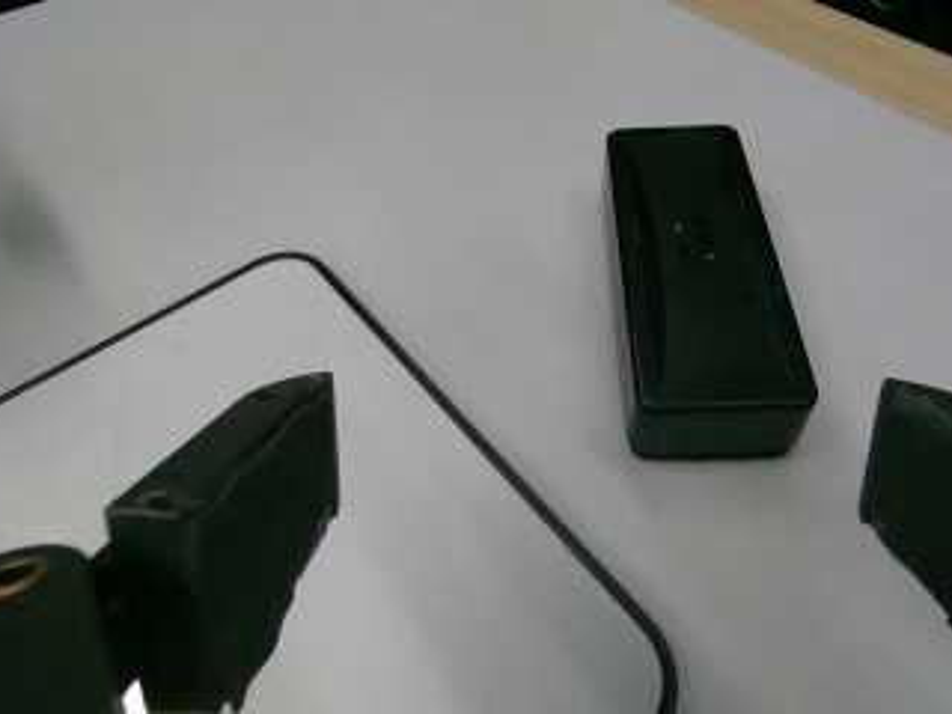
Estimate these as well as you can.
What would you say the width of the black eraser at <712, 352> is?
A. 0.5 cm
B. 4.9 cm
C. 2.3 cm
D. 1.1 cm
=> B
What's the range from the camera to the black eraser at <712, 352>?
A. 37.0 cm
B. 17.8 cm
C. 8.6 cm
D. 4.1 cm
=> B
